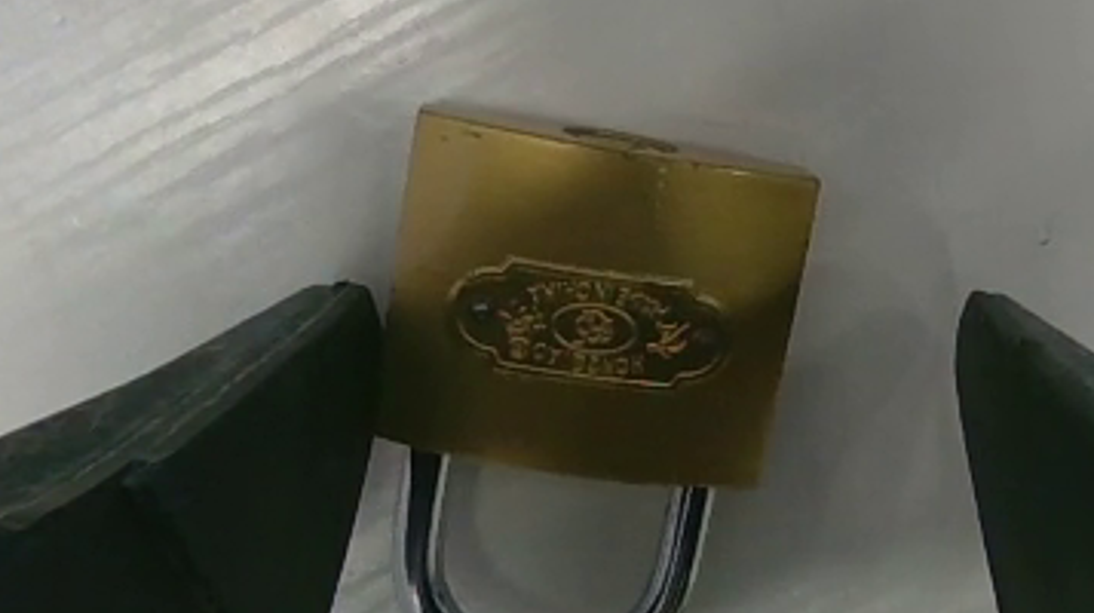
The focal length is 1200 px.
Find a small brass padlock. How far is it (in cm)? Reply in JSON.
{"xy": [599, 280], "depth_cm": 13.9}
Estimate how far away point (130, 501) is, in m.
0.086
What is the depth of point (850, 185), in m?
0.157
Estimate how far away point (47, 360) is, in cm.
15.0
